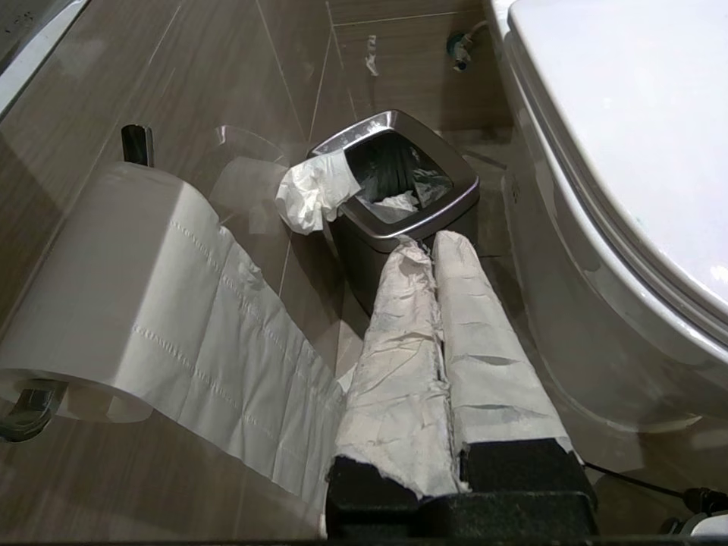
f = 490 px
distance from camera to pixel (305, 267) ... 0.720 m.
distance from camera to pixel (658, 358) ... 0.422 m.
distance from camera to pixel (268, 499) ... 0.546 m.
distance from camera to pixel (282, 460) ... 0.322 m.
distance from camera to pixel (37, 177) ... 0.263 m.
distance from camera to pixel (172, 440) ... 0.378 m.
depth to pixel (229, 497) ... 0.461 m.
